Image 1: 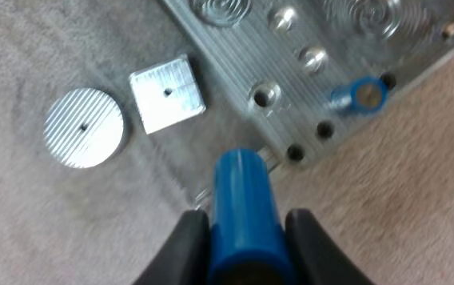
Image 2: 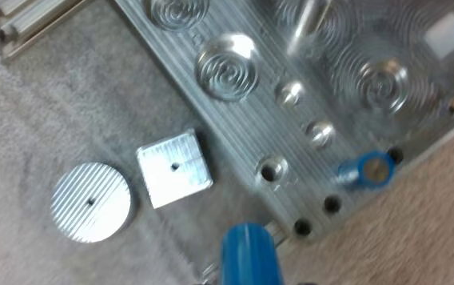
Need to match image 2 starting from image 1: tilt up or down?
up
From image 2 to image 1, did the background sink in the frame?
no
